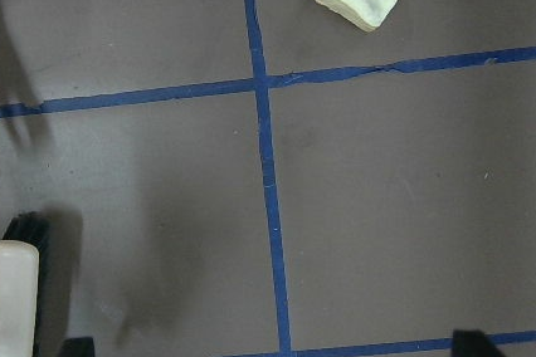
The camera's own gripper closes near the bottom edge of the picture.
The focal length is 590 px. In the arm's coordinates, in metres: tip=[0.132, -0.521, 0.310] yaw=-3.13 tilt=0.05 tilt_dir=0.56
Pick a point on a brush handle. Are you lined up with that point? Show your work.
Brush handle: pixel (11, 278)
Spot straight below the gripper: (256, 155)
Error right in the picture ≈ -0.186 m
Error up in the picture ≈ -0.081 m
Picture right, in the arm's axes = (cos(yaw), sin(yaw)) = (cos(-3.13), sin(-3.13)) = (-1.000, -0.012)
Picture up, in the arm's axes = (-sin(yaw), cos(yaw)) = (0.012, -1.000)
Move = error right * picture right + error up * picture up = -0.186 * (-1.000, -0.012) + (-0.081) * (0.012, -1.000) = (0.185, 0.083) m
Goal = tip + move = (0.132, -0.521) + (0.185, 0.083) = (0.317, -0.438) m
Length of the move = sqrt(0.185^2 + 0.083^2) = 0.203 m
Lined up (within 0.02 m)? 0.203 >= 0.02, so no
